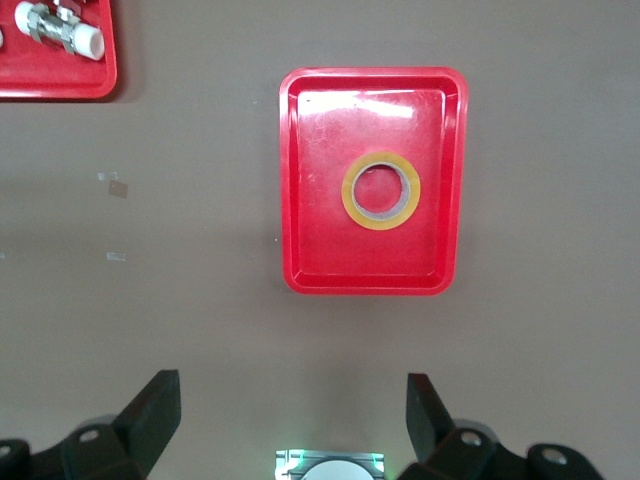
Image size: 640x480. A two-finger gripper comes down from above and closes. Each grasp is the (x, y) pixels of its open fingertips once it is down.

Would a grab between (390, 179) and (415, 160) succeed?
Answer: Yes

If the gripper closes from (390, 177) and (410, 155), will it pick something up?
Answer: Yes

